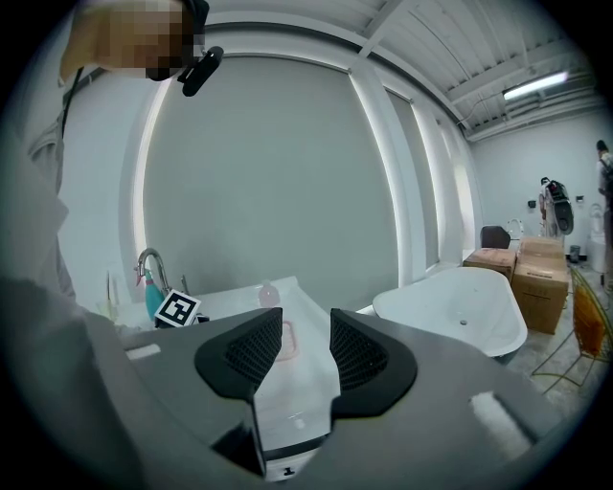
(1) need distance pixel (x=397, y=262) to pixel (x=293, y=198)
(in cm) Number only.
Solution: 89.7
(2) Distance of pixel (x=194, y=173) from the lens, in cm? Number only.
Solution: 58.1
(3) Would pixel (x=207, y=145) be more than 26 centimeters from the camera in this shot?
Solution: Yes
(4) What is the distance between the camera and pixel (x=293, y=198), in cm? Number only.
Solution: 75.4
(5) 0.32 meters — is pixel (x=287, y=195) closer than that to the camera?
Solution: No
